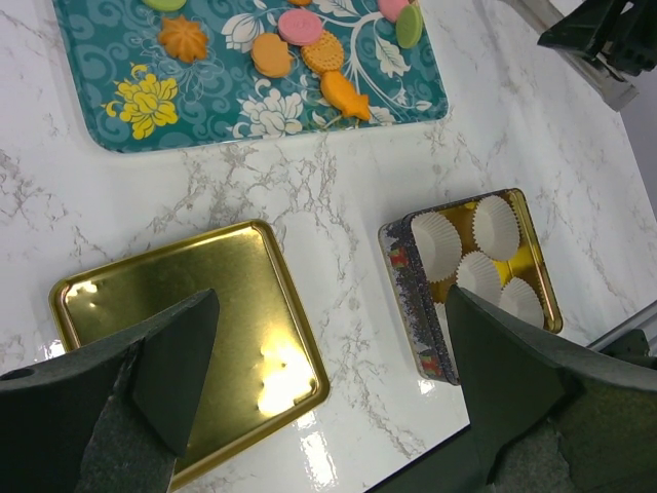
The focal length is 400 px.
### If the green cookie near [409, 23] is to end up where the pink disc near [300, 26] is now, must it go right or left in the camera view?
left

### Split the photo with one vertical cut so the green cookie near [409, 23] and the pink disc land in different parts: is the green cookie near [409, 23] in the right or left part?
right

